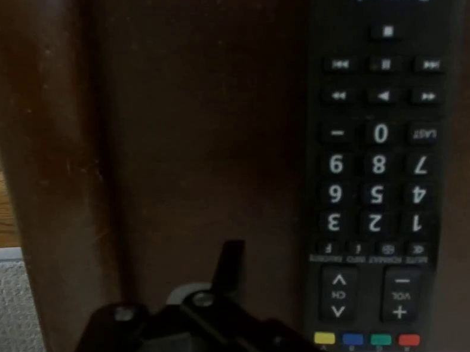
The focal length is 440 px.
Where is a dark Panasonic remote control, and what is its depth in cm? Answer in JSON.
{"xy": [386, 31], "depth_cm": 14.0}
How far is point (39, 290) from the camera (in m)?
0.188
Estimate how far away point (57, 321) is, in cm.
19.3
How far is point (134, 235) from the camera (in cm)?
21.0
